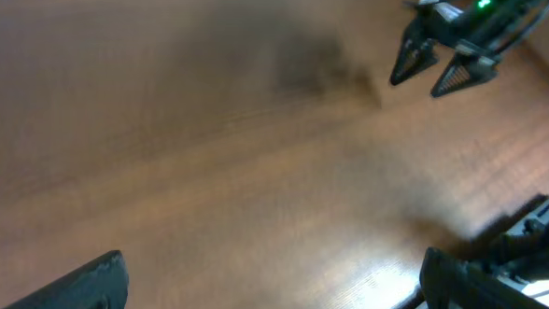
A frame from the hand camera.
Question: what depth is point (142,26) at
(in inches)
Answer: 18.5in

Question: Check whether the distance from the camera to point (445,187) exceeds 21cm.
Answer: Yep

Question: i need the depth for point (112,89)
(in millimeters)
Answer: 412mm

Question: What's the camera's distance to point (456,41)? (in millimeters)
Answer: 373mm

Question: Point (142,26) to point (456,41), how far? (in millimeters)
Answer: 445mm

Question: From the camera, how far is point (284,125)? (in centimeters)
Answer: 46.3cm

